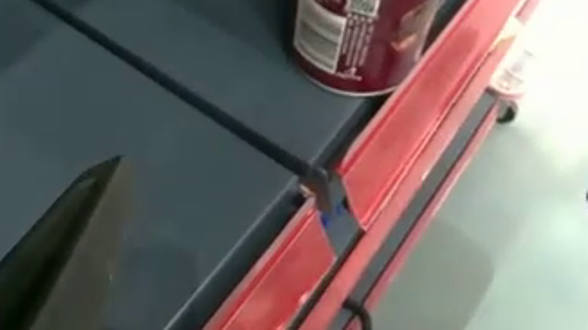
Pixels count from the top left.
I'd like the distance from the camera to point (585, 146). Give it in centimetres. 147.5 cm
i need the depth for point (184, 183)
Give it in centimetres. 24.5 cm
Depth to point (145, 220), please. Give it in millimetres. 235 mm
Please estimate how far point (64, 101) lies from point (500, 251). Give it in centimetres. 119.4 cm
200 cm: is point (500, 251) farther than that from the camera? No
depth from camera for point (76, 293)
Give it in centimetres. 9.3 cm
